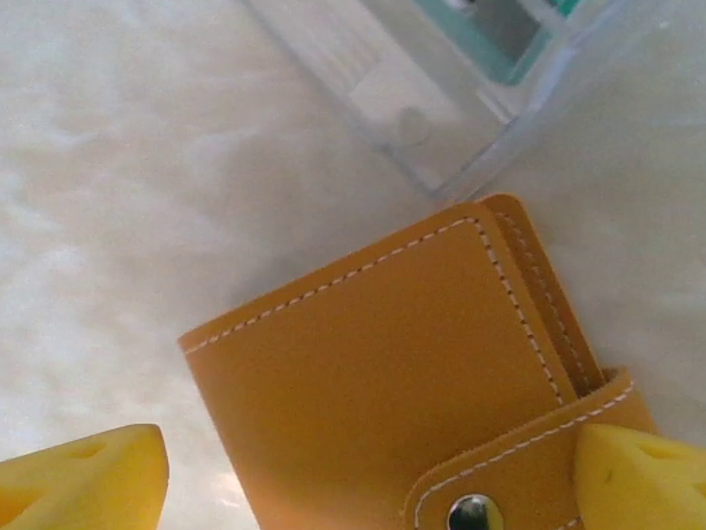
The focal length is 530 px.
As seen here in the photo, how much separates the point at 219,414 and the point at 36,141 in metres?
0.10

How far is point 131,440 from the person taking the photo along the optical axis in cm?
8.4

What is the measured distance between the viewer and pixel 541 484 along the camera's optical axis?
0.286 feet

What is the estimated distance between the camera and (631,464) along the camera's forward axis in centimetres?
7.5

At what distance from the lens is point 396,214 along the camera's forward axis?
0.379ft

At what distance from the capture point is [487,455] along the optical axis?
0.287ft

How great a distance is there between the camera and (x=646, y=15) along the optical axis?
9.8 centimetres

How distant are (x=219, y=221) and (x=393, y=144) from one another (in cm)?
4.6

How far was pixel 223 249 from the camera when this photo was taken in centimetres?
12.8

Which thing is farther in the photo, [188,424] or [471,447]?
[188,424]

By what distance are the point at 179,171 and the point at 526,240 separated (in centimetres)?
8.3

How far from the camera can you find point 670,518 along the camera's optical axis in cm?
6.6

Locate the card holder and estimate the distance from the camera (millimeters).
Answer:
(382, 381), 93 millimeters

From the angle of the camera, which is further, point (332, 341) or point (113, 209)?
point (113, 209)

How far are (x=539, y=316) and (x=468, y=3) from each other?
0.209 feet

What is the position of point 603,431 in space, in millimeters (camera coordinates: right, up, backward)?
(41, -27, -85)

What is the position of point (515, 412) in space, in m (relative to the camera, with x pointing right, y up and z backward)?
(0.028, -0.025, -0.090)

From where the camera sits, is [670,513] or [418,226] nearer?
[670,513]
